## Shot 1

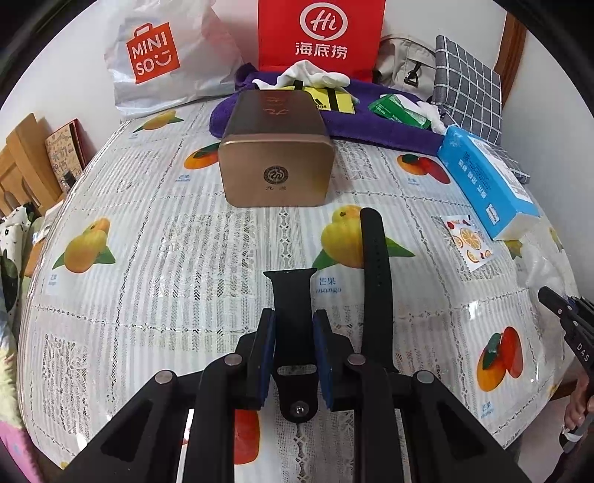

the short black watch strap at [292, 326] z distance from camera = 5 inches
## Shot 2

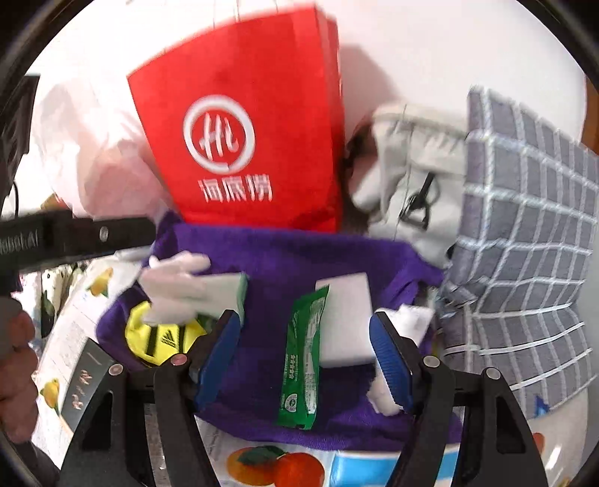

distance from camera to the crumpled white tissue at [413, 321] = 6 inches
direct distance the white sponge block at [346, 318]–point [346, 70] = 12 inches
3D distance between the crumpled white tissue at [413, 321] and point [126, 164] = 16 inches
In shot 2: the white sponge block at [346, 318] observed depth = 7 inches
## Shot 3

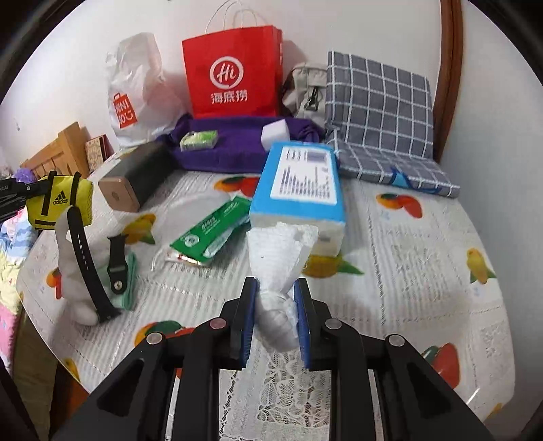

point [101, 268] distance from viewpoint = 8 inches
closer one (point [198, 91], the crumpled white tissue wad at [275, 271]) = the crumpled white tissue wad at [275, 271]
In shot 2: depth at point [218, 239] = 11 inches
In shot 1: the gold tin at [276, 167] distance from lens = 6 inches
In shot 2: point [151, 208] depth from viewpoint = 11 inches
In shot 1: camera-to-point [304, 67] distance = 9 inches
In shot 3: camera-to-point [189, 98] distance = 19 inches
